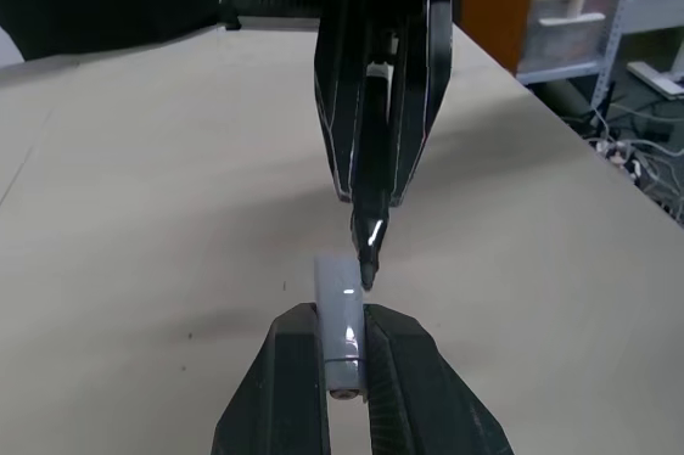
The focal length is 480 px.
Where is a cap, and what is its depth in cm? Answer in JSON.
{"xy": [337, 314], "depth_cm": 9.2}
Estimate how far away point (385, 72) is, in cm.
13.1
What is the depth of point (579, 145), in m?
0.287
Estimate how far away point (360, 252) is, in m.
0.113
